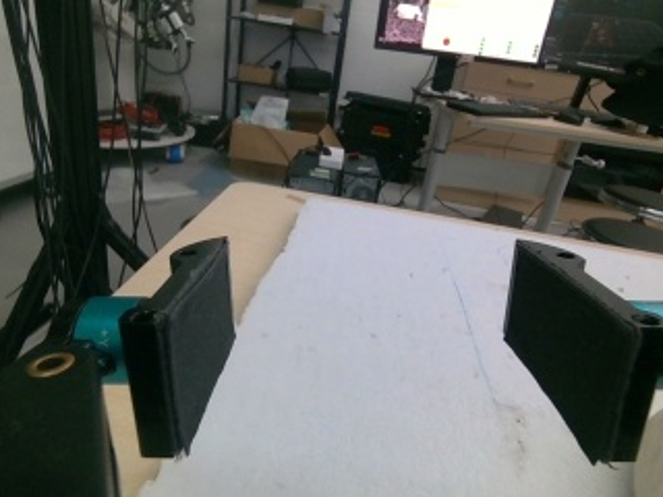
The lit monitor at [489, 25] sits 159 cm from the camera.
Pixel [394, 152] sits 279 cm from the camera.
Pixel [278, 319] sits 26 cm from the camera.
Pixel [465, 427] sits 20 cm from the camera.
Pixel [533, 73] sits 237 cm from the camera.
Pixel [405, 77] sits 301 cm from the camera.
